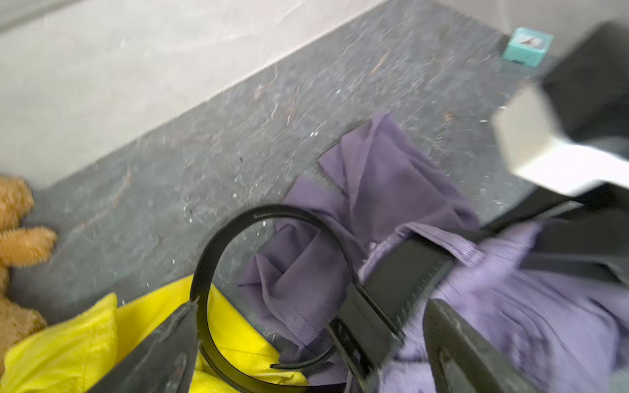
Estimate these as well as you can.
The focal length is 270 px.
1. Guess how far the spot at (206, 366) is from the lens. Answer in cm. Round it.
Somewhere near 31 centimetres.
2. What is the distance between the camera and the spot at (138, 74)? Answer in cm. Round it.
Estimated at 44 centimetres.
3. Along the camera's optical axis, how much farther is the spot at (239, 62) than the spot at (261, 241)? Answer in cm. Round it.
The spot at (239, 62) is 15 centimetres farther back.
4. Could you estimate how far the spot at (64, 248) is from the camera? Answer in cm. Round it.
That's 41 centimetres.
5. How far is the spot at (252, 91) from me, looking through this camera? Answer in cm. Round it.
Around 53 centimetres.
